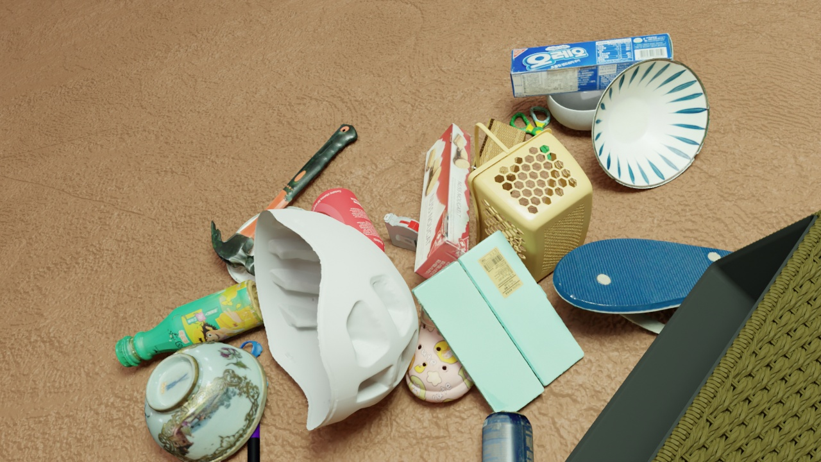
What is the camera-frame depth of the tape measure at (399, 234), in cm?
85.2
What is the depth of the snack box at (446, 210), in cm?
83.0
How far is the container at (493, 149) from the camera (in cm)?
90.0
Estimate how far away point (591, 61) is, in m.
0.85
